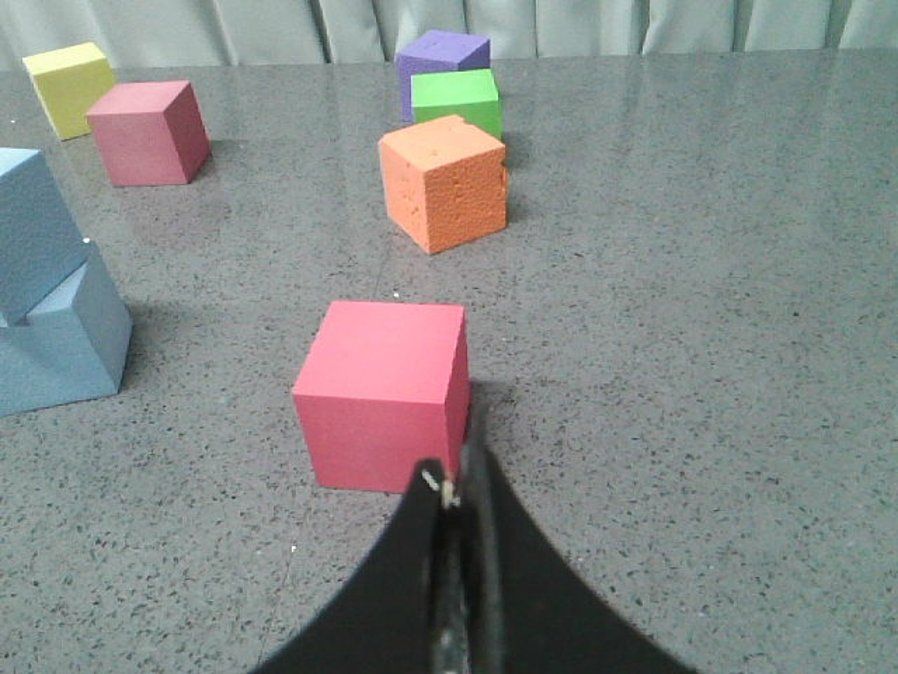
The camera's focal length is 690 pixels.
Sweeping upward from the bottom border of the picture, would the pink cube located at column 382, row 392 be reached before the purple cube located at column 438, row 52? yes
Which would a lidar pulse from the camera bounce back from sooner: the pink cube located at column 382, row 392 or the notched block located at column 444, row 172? the pink cube
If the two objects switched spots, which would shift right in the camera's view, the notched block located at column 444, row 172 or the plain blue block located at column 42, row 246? the plain blue block
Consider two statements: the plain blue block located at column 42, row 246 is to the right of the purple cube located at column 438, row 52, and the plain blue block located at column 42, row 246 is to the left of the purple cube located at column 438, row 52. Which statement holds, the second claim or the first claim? the second claim
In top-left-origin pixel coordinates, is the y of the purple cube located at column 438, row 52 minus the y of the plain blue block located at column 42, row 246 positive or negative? negative
